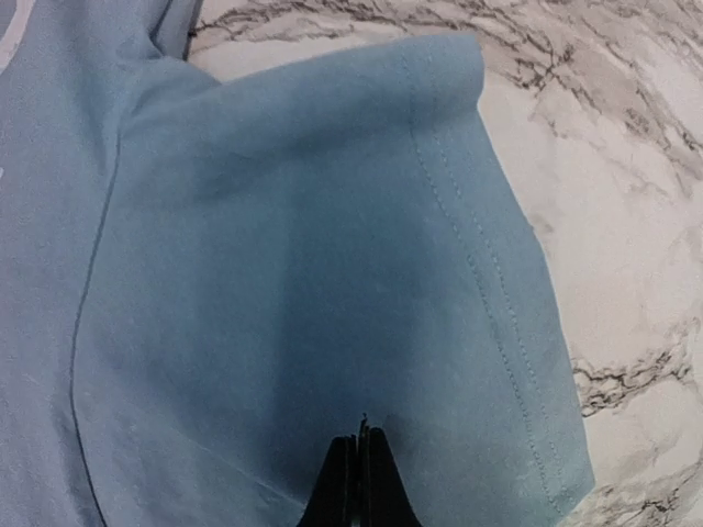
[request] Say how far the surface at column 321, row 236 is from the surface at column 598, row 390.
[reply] roughly 11.1cm
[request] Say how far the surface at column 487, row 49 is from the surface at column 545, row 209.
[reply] roughly 5.8cm
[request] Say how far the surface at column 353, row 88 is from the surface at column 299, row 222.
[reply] roughly 4.0cm
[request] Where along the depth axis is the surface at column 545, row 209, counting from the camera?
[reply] Maybe 10.9cm.
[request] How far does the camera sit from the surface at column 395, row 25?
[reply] It's about 10.8cm away.
